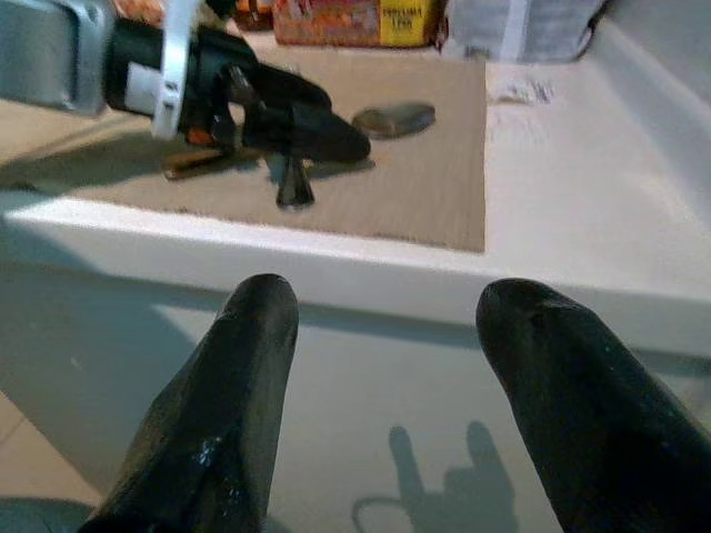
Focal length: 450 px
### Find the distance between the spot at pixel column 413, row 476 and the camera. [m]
Estimated at 0.354 metres.

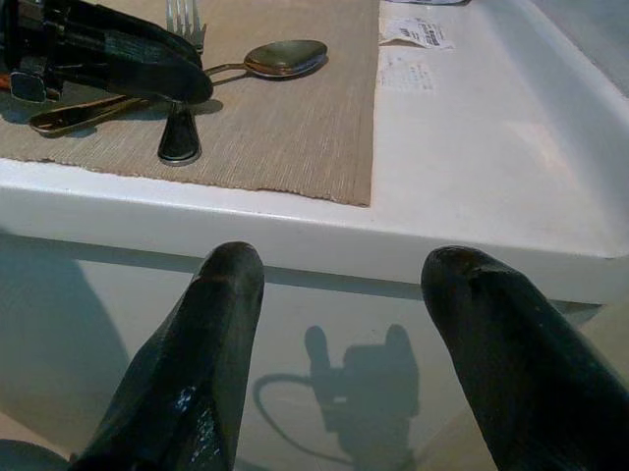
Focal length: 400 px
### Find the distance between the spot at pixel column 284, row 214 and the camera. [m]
Estimated at 0.182 metres.

